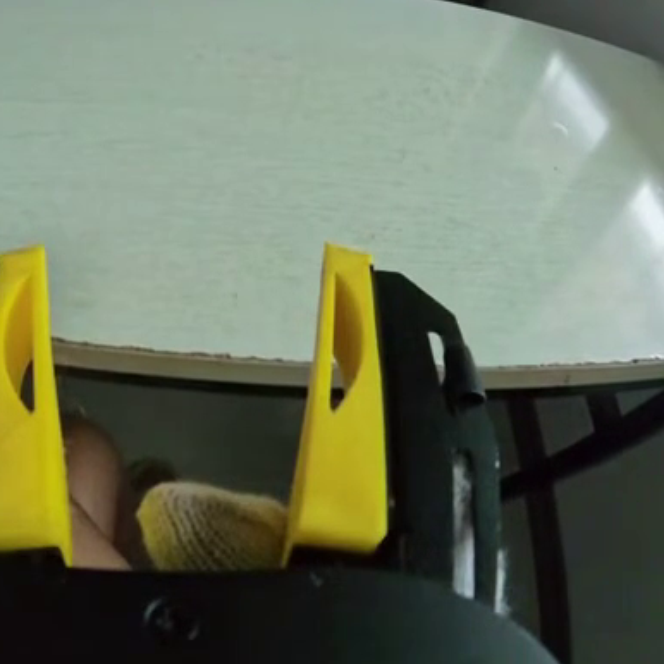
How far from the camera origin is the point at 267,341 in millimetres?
233

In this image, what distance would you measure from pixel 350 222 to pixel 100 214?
0.477ft

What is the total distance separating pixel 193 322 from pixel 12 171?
0.521ft

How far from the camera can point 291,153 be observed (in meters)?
0.30

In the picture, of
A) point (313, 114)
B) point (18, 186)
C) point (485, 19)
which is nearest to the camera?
point (18, 186)

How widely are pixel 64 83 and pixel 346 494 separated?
0.36 metres

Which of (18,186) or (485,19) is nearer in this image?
(18,186)

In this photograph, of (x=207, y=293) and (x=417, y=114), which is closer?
(x=207, y=293)

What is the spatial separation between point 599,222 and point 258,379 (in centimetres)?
27.7

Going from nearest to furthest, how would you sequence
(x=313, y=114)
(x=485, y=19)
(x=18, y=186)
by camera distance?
(x=18, y=186), (x=313, y=114), (x=485, y=19)

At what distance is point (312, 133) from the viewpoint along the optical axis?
0.32 metres

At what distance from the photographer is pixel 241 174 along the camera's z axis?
0.28 m

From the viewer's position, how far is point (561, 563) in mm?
1047

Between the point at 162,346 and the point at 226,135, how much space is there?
0.522ft

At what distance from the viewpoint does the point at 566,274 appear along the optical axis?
11.97 inches

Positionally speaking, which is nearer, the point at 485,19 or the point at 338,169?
the point at 338,169

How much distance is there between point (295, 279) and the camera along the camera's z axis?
254mm

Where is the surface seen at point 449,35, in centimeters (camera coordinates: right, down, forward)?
(14.0, -29.4, 44.5)

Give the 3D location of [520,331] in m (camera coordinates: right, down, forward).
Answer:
(0.107, 0.002, 0.272)

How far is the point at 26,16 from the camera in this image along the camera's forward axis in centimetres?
32.7

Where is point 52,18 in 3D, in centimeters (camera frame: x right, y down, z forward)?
(-24.7, -29.0, 33.0)

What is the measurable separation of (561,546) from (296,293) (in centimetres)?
112.8

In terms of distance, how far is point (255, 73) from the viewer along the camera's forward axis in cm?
34.0
